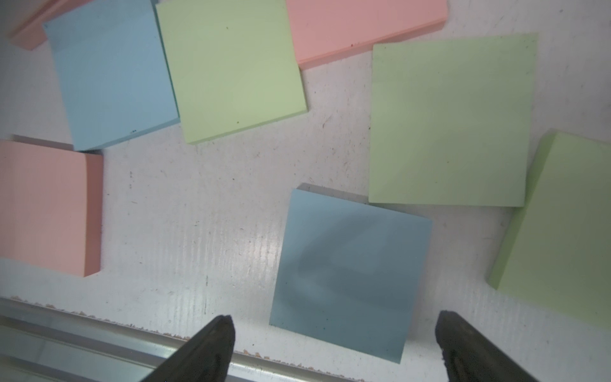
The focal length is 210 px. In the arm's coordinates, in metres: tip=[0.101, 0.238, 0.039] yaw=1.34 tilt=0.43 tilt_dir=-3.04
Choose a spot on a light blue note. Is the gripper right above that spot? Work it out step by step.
Light blue note: pixel (355, 248)
Where the gripper would land: (331, 296)
Gap right in the picture ≈ 0.012 m
Gap up in the picture ≈ 0.024 m
Picture right, in the arm's axes = (cos(yaw), sin(yaw)) = (cos(1.34), sin(1.34)) = (0.229, 0.973)
Picture up, in the arm's axes = (-sin(yaw), cos(yaw)) = (-0.973, 0.229)
Move = gap right × picture right + gap up × picture up = 0.012 × (0.229, 0.973) + 0.024 × (-0.973, 0.229) = (-0.021, 0.017) m
Goal = tip + move = (0.101, 0.238) + (-0.021, 0.017) = (0.080, 0.255) m
Distance to move = √((-0.021)² + 0.017²) = 0.027 m
Lined up (within 0.02 m)? 0.027 ≥ 0.02, so no
